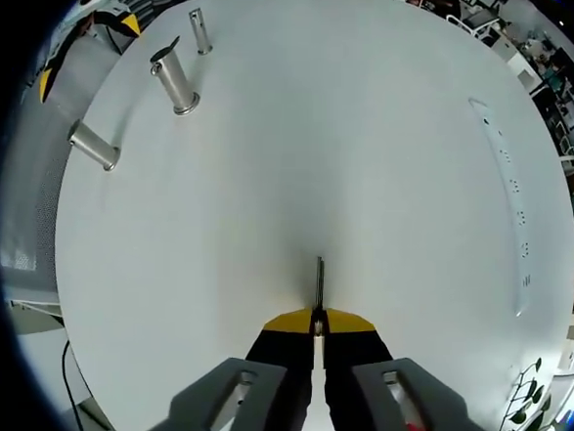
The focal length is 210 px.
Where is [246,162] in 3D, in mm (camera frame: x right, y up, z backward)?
(-29, 37, -141)

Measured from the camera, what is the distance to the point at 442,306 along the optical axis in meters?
0.117

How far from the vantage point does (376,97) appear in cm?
15.6

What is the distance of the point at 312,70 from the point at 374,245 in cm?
16.7

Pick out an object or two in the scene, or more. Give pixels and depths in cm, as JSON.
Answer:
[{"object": "loose cotter pin", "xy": [319, 273], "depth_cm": 12.5}]

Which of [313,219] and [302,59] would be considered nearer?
[313,219]

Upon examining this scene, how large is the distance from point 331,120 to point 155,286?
18.3cm

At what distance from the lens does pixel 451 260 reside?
12.5cm

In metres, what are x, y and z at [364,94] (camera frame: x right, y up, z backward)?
(0.067, 0.111, -0.156)

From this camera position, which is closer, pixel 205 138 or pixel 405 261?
pixel 405 261

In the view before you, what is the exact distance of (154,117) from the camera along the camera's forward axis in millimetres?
154

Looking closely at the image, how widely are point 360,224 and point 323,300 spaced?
5.6 centimetres

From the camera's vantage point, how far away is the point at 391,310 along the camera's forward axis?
119 millimetres

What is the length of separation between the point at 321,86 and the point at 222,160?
108 mm

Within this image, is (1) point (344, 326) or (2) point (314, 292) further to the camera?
(2) point (314, 292)

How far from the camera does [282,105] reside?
152 mm

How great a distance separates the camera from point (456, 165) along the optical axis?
14.2cm

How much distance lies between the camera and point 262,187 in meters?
0.137
